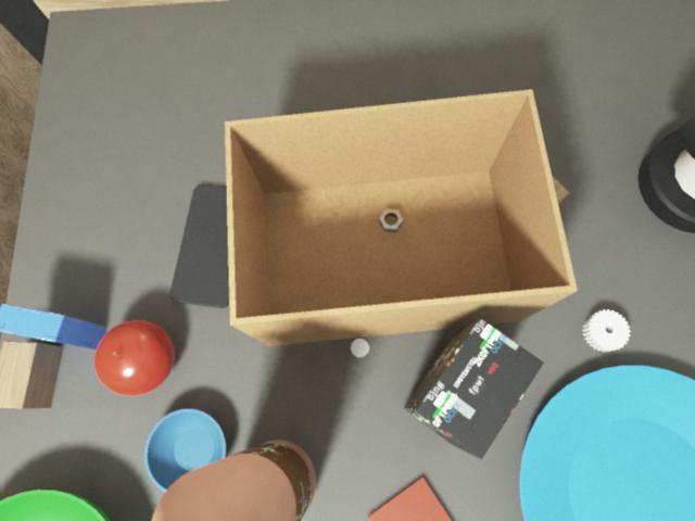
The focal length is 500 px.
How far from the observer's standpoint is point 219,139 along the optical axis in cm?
67.7

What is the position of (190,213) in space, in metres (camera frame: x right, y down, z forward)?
(-0.201, -0.060, 0.641)

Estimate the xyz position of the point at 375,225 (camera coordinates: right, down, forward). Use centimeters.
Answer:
(3.5, -4.4, 63.1)

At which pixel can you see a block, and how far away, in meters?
[28,373], 0.549 meters

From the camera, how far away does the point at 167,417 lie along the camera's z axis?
54.9 centimetres

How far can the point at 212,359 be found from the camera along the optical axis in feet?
1.958

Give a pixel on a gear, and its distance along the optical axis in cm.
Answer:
(611,332), 56.9 cm

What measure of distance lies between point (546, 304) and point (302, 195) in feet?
1.061

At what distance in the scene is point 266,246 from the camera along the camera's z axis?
0.623m

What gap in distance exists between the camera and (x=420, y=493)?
54.1cm

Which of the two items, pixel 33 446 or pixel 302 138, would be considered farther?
pixel 33 446

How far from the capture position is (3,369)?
55.2 centimetres

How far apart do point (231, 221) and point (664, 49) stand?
63.6 centimetres

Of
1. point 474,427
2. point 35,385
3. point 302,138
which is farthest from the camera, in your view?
point 35,385

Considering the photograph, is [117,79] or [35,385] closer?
[35,385]

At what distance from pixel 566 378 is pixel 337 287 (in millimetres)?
285

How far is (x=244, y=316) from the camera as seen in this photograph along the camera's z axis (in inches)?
18.52

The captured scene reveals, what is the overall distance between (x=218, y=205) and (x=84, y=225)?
179 millimetres

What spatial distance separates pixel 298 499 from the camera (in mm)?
420

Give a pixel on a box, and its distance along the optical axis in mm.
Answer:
[50, 327], 522 mm
